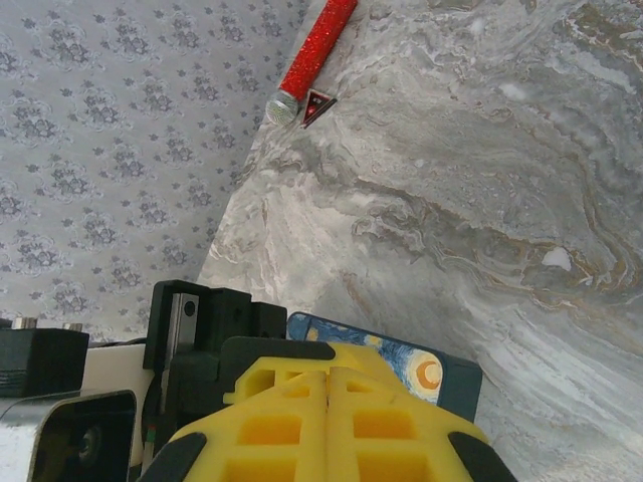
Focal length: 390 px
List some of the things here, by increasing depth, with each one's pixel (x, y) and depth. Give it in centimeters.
- small red black triangle: [317, 103], 59.0 cm
- red glitter microphone: [282, 107], 59.7 cm

